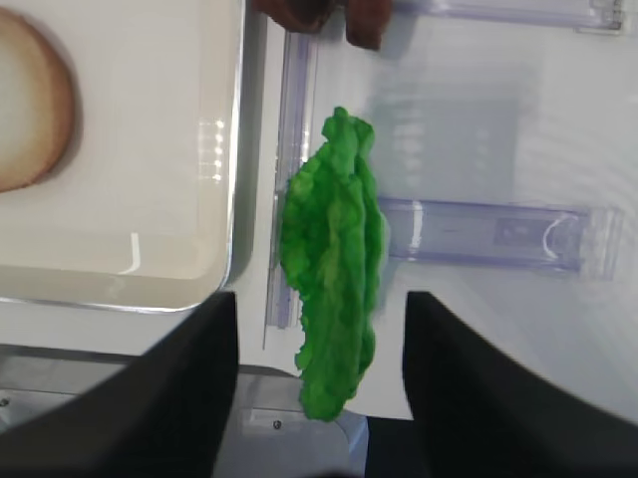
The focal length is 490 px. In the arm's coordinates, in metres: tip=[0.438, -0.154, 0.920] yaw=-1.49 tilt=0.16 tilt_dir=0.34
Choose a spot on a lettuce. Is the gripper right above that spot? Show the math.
Lettuce: pixel (334, 270)
Going straight down, the gripper lands at: (325, 265)
Error right in the image ≈ 0.003 m
Error up in the image ≈ -0.001 m
Image right, in the arm's axes = (cos(yaw), sin(yaw)) = (cos(-1.49), sin(-1.49)) = (0.081, -0.997)
Image up, in the arm's axes = (-sin(yaw), cos(yaw)) = (0.997, 0.081)
Move = error right × image right + error up × image up = 0.003 × (0.081, -0.997) + (-0.001) × (0.997, 0.081) = (-0.001, -0.003) m
Target = tip + move = (0.438, -0.154) + (-0.001, -0.003) = (0.437, -0.157) m
Length of the move = √((-0.001)² + (-0.003)²) = 0.003 m
Lined up (within 0.02 m)? 0.003 < 0.02, so yes
